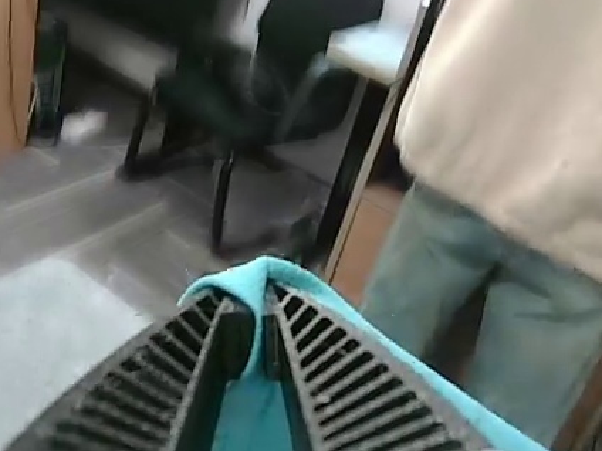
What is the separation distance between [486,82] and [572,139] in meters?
0.121

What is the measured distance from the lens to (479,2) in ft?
2.585

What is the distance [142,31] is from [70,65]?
0.450 meters

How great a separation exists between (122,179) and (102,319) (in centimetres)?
174.5

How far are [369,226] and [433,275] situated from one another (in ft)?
0.833

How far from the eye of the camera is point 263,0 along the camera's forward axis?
2.167 m

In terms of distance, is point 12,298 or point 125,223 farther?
point 125,223

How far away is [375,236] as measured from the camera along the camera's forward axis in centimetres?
120.6

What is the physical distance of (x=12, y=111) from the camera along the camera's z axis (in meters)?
2.105

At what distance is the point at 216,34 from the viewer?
2.311 metres

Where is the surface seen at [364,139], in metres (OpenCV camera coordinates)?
(0.172, -0.234, 1.753)

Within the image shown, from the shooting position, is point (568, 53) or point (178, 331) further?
point (568, 53)

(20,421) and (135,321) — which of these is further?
(135,321)

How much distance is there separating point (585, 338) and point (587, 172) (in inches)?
10.11

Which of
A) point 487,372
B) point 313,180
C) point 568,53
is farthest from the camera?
point 313,180

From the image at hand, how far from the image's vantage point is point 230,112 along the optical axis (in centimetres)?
188.7

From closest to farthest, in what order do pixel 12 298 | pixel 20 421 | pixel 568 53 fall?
pixel 20 421, pixel 12 298, pixel 568 53

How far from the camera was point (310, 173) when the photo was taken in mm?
2394

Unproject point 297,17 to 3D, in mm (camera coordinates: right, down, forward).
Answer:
(-11, -653, 1990)

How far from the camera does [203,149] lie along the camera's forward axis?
2.328m

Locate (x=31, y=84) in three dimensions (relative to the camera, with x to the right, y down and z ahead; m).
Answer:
(-0.908, -0.476, 2.137)

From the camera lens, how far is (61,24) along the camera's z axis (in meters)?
2.200

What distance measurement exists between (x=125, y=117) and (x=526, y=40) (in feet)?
6.521
